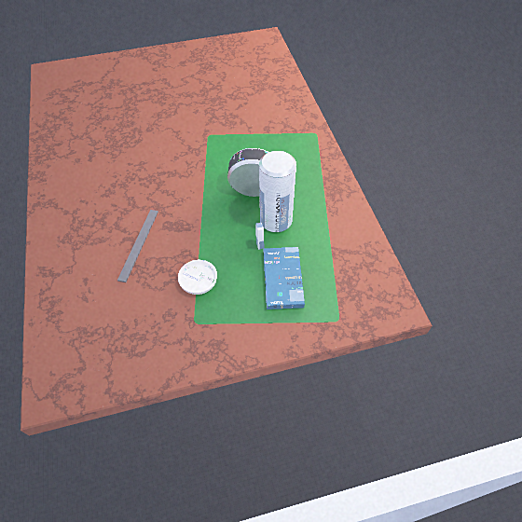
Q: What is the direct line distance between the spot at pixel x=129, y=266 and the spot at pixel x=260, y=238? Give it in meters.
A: 0.208
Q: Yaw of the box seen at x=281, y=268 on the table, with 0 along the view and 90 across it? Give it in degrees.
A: 2
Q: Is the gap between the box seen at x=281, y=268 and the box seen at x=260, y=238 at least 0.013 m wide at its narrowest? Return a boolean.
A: false
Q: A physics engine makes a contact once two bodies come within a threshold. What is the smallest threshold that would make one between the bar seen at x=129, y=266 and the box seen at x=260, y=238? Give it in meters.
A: 0.176
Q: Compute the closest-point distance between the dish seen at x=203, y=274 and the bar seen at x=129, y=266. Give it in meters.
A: 0.077
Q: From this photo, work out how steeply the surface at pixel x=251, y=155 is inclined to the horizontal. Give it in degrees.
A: 4
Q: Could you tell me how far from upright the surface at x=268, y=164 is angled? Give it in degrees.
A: 89
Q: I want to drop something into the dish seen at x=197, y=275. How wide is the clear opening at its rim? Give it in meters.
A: 0.055
